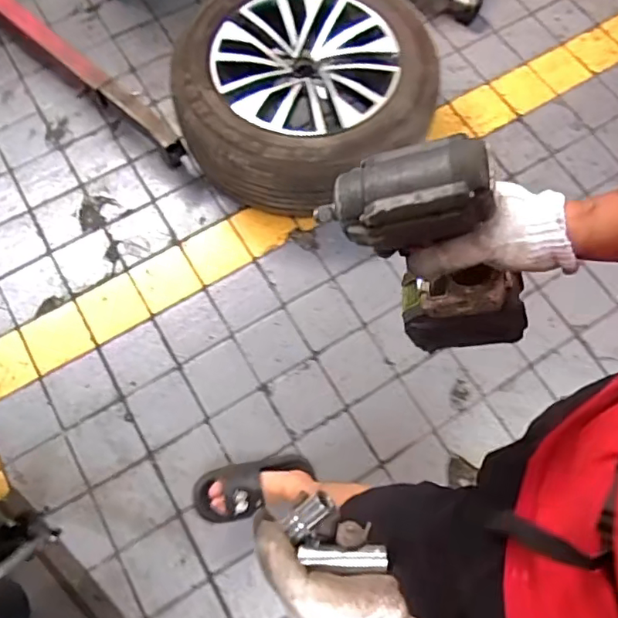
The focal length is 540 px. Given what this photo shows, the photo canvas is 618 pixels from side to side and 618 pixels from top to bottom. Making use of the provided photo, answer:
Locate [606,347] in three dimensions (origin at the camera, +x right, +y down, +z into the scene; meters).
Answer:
(0.759, 0.098, 1.383)

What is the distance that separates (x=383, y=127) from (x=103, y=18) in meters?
1.28

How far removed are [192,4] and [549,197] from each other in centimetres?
197.8

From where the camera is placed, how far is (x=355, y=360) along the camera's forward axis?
4.495ft

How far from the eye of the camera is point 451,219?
38.5cm

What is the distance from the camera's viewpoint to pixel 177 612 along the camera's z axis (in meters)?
1.17

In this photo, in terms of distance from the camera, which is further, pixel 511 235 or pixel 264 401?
pixel 264 401

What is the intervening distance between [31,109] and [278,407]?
1.28m

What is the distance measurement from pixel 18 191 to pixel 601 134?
174.1 cm

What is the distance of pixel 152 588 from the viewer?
1188mm

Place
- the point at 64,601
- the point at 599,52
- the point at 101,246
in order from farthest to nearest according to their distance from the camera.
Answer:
the point at 599,52 → the point at 101,246 → the point at 64,601

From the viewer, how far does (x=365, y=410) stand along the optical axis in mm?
1330

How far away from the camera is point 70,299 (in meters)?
1.46

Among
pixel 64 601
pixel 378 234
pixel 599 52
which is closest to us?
pixel 378 234

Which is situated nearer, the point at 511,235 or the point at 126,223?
the point at 511,235

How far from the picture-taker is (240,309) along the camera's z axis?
4.669 feet

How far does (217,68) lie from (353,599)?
1.40 metres

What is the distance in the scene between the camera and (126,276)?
1482mm

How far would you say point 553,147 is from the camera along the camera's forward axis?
1615mm

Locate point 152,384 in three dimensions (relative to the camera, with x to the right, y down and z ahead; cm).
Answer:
(-39.2, 18.9, 135.7)

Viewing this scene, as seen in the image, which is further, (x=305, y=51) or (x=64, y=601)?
(x=305, y=51)

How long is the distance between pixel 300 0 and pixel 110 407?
1271 millimetres

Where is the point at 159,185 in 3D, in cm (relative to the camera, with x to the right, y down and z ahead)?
(-44.3, -36.7, 160.4)
